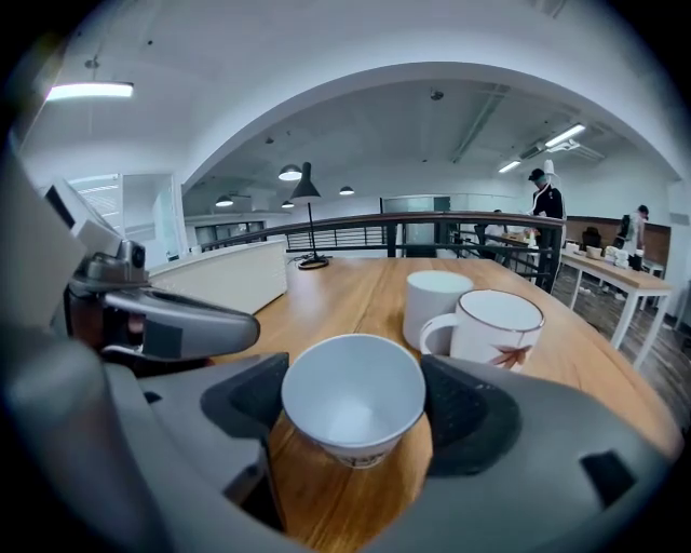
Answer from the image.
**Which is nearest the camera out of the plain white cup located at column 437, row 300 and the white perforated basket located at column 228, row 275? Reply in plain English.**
Comparing the plain white cup located at column 437, row 300 with the white perforated basket located at column 228, row 275, the nearer to the camera is the plain white cup.

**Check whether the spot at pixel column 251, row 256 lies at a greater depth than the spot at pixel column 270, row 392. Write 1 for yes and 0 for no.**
1

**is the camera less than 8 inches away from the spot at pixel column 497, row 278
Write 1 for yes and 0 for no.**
0

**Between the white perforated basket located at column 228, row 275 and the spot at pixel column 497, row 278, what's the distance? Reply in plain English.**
Going straight from the white perforated basket located at column 228, row 275 to the spot at pixel column 497, row 278 covers 26.8 inches.

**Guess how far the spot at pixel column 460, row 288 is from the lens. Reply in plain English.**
The camera depth at the spot at pixel column 460, row 288 is 6.1 inches.

